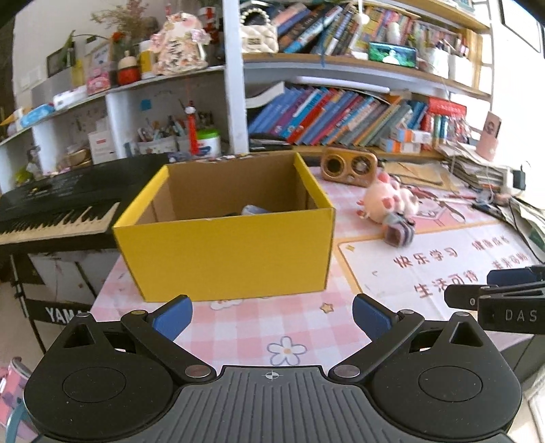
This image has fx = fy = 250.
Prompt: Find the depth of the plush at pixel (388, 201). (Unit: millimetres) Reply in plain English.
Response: The depth of the plush at pixel (388, 201) is 395 millimetres.

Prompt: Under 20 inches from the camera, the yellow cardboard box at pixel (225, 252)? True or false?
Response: true

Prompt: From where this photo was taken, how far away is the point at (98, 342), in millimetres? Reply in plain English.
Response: Looking through the camera, the point at (98, 342) is about 63 millimetres away.

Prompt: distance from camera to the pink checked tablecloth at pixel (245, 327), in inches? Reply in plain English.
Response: From where the picture was taken, the pink checked tablecloth at pixel (245, 327) is about 11 inches away.

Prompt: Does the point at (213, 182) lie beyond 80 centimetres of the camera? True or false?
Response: false

